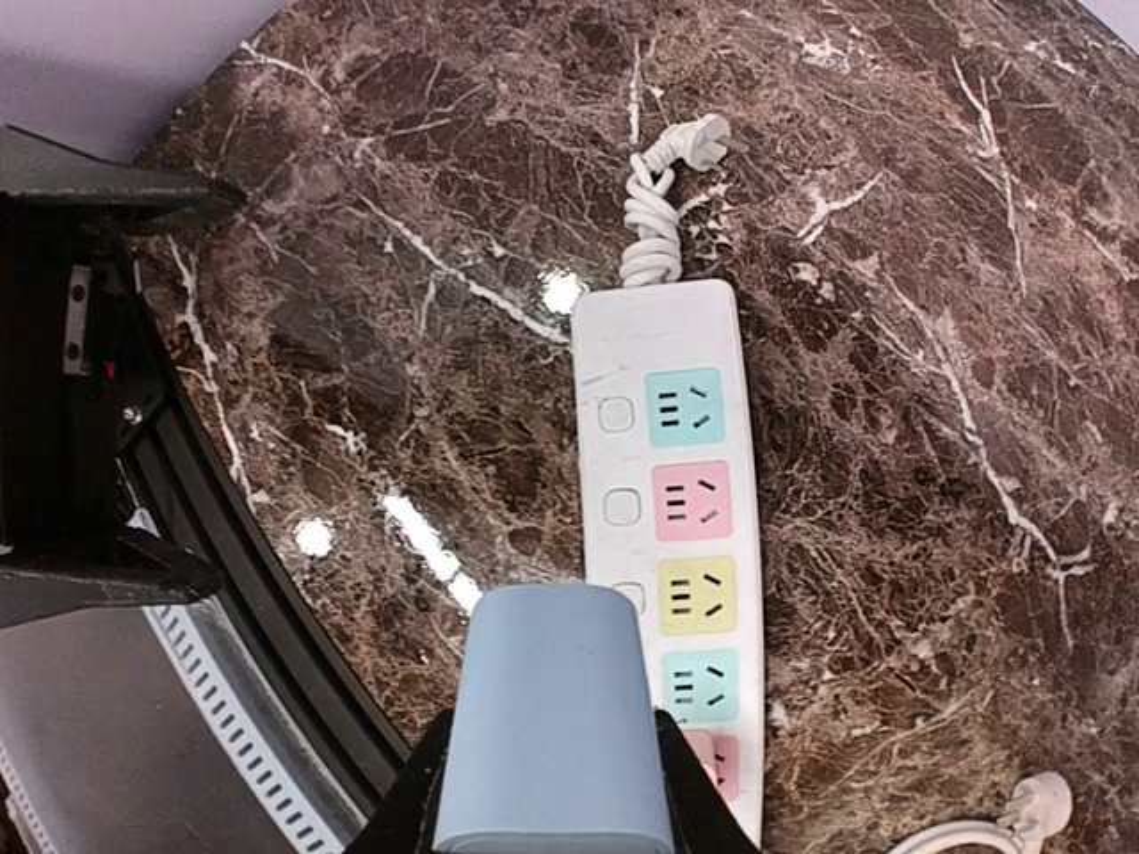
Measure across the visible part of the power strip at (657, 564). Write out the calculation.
Real size ≈ 7.7 cm
Edges: (586, 569), (758, 559)
Apparent size = √((758 − 586)² + (569 − 559)²) = 172 px
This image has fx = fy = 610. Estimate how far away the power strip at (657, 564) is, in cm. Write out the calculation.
Distance from the camera = focal length × real size ÷ apparent size = 610 × 7.7 ÷ 172 = 27.3 cm
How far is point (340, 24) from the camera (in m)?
0.399
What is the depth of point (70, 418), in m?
0.152
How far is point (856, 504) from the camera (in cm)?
27.3
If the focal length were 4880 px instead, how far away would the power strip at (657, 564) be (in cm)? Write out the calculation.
Distance from the camera = focal length × real size ÷ apparent size = 4880 × 7.7 ÷ 172 = 218.5 cm
